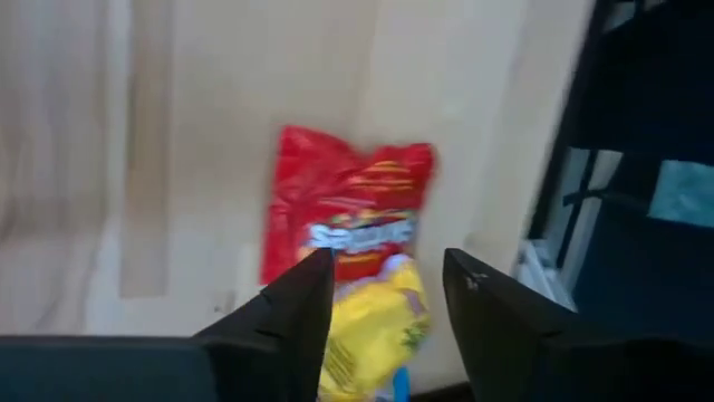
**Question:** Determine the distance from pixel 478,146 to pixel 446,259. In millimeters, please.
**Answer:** Approximately 121 millimeters.

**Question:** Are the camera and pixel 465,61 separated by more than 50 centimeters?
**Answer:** nope

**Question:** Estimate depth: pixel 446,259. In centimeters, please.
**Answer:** 10.1 centimeters.

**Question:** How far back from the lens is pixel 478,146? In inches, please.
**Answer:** 8.0 inches.

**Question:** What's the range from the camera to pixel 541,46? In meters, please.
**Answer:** 0.205 meters.

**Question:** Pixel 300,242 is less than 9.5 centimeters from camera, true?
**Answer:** nope

